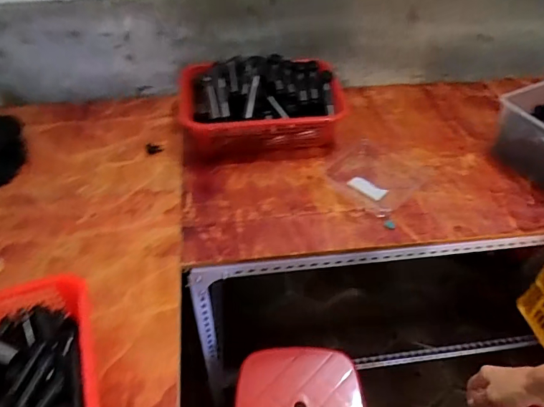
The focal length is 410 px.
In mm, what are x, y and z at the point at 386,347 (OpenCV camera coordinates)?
(400, 503, 1408)

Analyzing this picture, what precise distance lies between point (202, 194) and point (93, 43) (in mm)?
522

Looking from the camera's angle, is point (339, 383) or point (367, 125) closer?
point (339, 383)

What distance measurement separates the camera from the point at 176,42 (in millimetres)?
1146

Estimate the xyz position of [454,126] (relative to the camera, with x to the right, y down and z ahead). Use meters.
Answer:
(0.474, -0.199, 1.077)

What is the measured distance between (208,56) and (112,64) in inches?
10.15

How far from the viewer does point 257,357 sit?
88.1 centimetres

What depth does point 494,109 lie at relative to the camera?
3.747 feet

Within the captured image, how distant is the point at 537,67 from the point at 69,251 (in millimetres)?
1315

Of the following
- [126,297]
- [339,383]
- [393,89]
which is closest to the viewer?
[126,297]

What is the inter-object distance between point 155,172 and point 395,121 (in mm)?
620

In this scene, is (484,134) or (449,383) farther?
(449,383)

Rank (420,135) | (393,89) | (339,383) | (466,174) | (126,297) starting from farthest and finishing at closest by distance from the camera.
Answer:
(393,89), (420,135), (466,174), (339,383), (126,297)

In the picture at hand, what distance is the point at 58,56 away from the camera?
106.6cm

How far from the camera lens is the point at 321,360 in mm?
873

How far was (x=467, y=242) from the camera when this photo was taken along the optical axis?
2.694 ft

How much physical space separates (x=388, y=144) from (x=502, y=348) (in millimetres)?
730

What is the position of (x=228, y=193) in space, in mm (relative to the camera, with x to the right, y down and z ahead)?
(-95, -21, 906)

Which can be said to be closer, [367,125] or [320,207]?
[320,207]

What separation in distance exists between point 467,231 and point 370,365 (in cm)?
55.4

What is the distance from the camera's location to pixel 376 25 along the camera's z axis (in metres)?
1.086

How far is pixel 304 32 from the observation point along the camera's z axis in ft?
3.630

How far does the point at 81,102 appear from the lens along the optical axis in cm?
115.8
